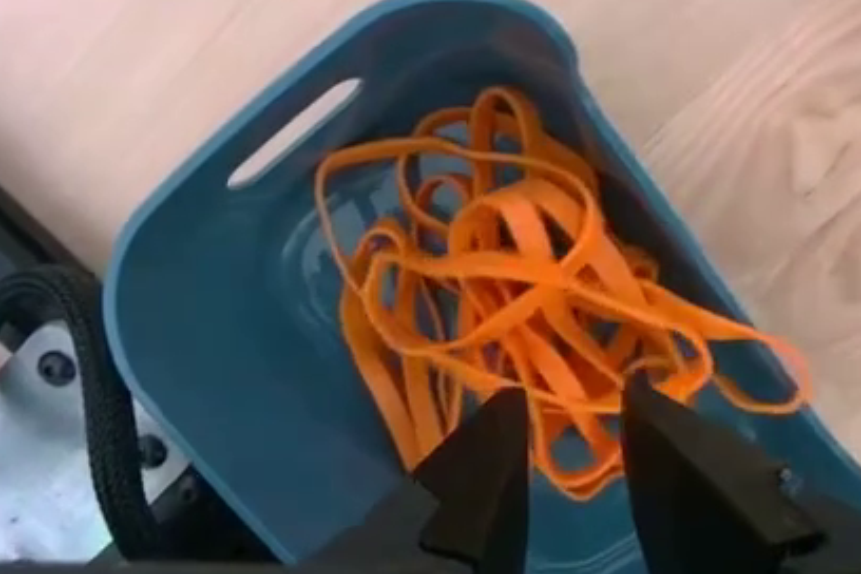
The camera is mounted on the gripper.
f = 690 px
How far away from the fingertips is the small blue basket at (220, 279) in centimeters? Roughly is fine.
about 9 cm
